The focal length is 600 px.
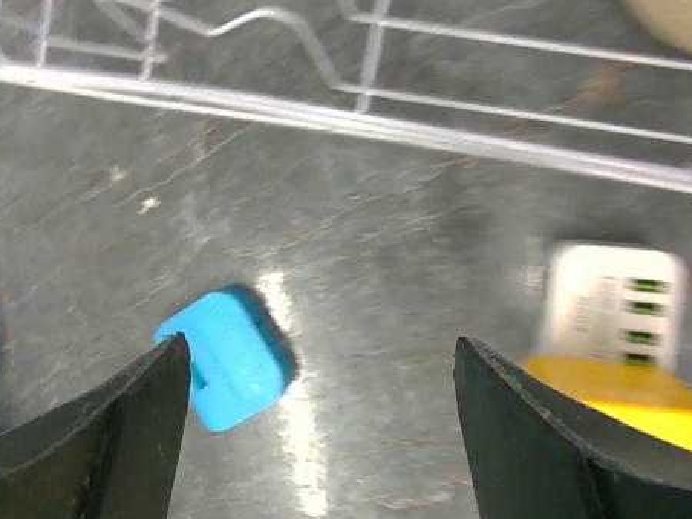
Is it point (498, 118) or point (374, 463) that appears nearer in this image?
point (498, 118)

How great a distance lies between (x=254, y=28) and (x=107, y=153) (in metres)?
0.105

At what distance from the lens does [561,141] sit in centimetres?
27.7

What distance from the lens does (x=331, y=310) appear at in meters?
0.306

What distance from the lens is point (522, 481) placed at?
9.8 centimetres

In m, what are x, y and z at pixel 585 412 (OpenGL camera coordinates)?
(0.039, -0.025, -0.097)

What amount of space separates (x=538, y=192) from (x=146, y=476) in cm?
22.3

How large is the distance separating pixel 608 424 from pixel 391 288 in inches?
8.16

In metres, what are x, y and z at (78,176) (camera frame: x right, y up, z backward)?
(-0.149, 0.046, -0.329)

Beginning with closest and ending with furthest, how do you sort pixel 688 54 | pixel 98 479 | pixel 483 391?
pixel 98 479 < pixel 483 391 < pixel 688 54

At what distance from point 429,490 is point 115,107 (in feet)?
0.857

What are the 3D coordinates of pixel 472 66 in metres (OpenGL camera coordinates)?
(0.059, 0.090, -0.282)

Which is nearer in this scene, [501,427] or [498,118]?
[501,427]

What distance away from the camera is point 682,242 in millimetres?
270

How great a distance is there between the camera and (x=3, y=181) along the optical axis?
340mm

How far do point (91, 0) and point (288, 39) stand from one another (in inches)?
4.52

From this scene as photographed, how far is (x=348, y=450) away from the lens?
1.018 ft

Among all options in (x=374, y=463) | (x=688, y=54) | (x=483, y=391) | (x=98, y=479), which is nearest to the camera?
(x=98, y=479)

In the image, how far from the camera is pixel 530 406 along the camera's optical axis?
0.099m

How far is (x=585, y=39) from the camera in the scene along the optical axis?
271mm

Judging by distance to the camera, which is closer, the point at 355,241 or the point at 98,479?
the point at 98,479

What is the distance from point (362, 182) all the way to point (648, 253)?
0.131 metres

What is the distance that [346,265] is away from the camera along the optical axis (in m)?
0.302
